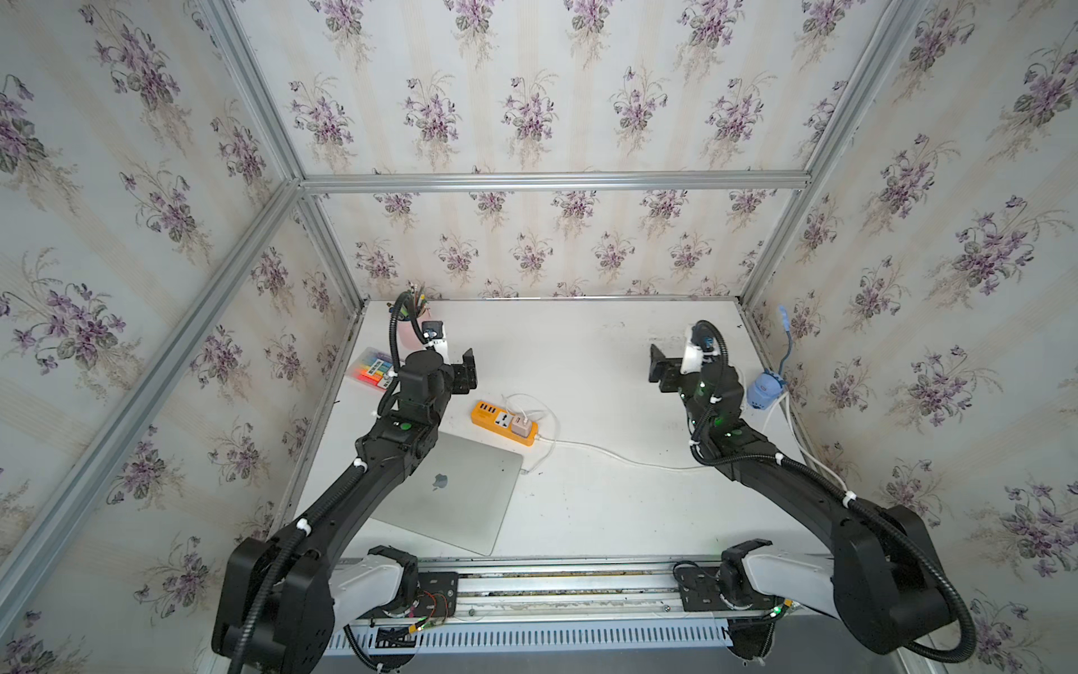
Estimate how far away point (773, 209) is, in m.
1.041
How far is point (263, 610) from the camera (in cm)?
36.6
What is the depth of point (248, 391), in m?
0.807
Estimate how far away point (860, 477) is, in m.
0.860
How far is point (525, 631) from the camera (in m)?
0.710
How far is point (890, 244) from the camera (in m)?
0.794
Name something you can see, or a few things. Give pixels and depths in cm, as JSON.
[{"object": "aluminium mounting rail", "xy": [428, 592], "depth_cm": 73.4}]
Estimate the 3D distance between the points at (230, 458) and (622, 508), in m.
0.762
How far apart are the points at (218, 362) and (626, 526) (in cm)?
82.3
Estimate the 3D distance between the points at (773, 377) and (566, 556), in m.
0.603
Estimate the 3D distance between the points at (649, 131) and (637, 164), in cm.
7.3
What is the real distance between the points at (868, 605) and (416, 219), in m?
1.086
